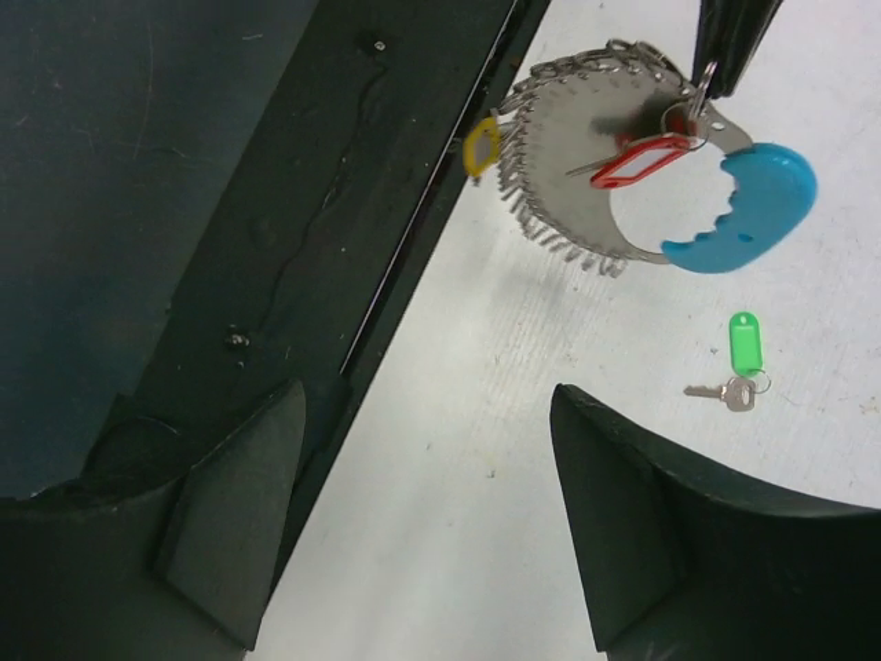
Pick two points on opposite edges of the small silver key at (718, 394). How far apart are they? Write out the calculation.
Real span ≈ 5.3 cm
Opposite edges: (686, 394), (755, 394)
Span in pixels = 755 − 686 = 69 px
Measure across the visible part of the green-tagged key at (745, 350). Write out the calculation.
Real span ≈ 4.7 cm
Opposite edges: (743, 313), (748, 376)
Span in pixels = √((748 − 743)² + (376 − 313)²) = 63 px
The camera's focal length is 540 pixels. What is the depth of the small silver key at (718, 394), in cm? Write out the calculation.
Depth = focal length × real span / span in pixels = 540 × 5.3 / 69 = 41.5 cm
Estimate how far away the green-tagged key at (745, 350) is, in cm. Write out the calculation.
Depth = focal length × real span / span in pixels = 540 × 4.7 / 63 = 40.3 cm
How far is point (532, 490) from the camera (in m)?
0.394
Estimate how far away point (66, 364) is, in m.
0.388
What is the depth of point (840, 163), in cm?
41.5
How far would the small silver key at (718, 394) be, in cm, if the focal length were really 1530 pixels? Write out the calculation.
Depth = focal length × real span / span in pixels = 1530 × 5.3 / 69 = 117.5 cm
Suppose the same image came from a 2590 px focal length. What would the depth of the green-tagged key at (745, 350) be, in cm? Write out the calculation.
Depth = focal length × real span / span in pixels = 2590 × 4.7 / 63 = 193.2 cm
